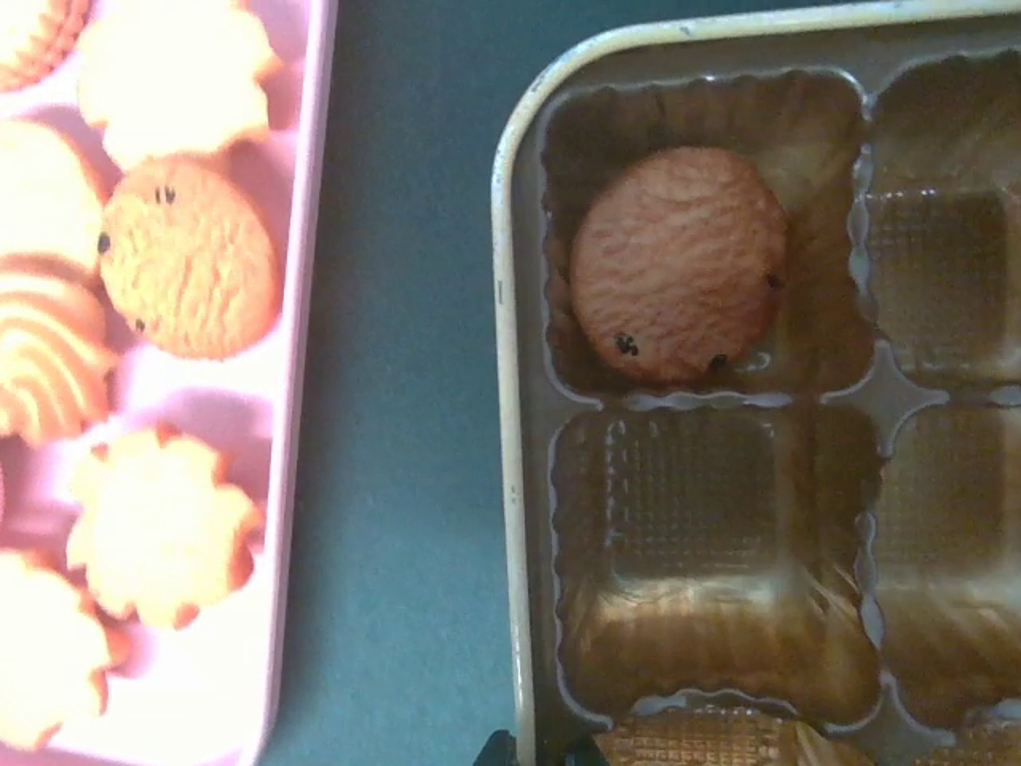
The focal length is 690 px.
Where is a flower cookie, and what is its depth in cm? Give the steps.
Pixel: (157, 546)
Endpoints: (100, 445), (211, 603)
Size in the image = sqrt((211 - 100)^2 + (603 - 445)^2) = 193 px
Actual size ≈ 4.1 cm
Distance from the camera = focal length * actual size / size in the image = 690 * 4.1 / 193 = 14.7 cm
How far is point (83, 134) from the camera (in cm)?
15.4
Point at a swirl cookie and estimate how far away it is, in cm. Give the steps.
Pixel: (26, 363)
Endpoints: (2, 264), (46, 441)
Size in the image = sqrt((46 - 2)^2 + (441 - 264)^2) = 182 px
Actual size ≈ 3.9 cm
Distance from the camera = focal length * actual size / size in the image = 690 * 3.9 / 182 = 14.8 cm
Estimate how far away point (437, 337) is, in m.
0.15
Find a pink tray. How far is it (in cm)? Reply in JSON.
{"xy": [195, 687], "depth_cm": 15.7}
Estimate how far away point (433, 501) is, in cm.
14.9
